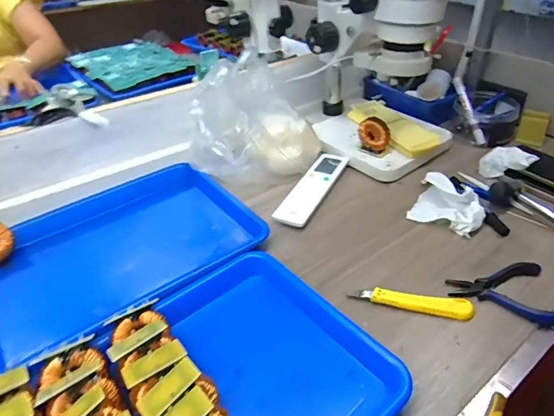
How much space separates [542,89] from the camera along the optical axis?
0.77 meters

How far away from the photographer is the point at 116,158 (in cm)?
67.7

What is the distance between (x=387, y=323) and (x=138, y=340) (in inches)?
9.90

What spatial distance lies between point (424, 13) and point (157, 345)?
0.54m

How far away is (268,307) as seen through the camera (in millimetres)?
484

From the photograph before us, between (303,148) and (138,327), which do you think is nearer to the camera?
(138,327)

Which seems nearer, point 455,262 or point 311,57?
point 455,262

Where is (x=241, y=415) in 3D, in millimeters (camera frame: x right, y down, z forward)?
(-34, 208, 422)

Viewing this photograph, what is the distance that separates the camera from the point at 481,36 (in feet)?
2.46

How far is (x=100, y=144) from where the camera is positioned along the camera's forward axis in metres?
0.66

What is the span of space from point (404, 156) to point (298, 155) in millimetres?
176

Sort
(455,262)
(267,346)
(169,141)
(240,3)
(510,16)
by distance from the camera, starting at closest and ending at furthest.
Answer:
(267,346) < (455,262) < (169,141) < (240,3) < (510,16)

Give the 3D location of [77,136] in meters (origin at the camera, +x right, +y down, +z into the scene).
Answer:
(-0.294, -0.107, 0.635)

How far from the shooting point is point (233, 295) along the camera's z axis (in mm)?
506

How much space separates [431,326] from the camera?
43.5 cm

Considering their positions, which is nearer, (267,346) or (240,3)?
(267,346)

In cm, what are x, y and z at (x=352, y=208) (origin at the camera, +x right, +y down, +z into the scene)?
(11.9, 0.1, 62.6)

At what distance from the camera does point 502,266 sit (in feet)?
1.61

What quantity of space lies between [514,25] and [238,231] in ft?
3.76

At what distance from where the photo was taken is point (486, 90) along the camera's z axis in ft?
2.55

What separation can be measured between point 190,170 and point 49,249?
0.729 feet

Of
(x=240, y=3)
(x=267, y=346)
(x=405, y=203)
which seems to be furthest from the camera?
(x=240, y=3)

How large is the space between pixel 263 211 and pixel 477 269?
1.034 ft
